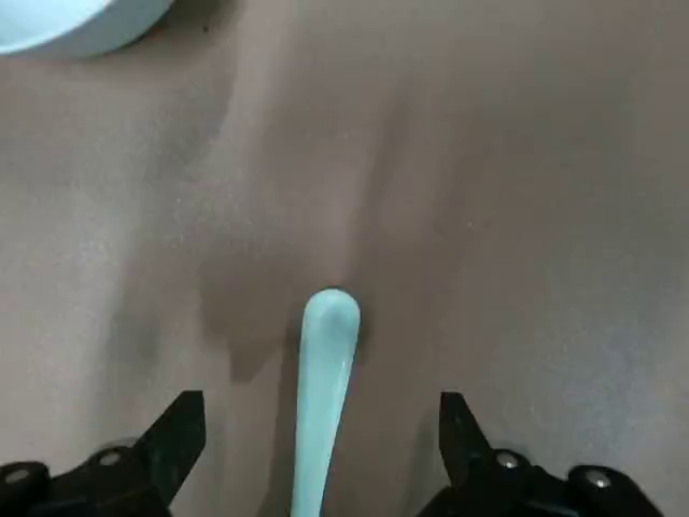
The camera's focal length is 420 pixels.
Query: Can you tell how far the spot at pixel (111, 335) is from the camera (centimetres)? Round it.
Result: approx. 17 centimetres
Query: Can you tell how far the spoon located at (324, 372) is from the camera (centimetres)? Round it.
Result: approx. 17 centimetres
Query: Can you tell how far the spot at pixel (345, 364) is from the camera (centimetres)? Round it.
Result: approx. 17 centimetres
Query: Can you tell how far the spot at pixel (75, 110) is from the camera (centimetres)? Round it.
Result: approx. 15 centimetres
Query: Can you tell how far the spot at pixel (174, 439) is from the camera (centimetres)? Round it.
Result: approx. 12 centimetres
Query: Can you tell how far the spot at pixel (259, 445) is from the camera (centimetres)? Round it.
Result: approx. 18 centimetres
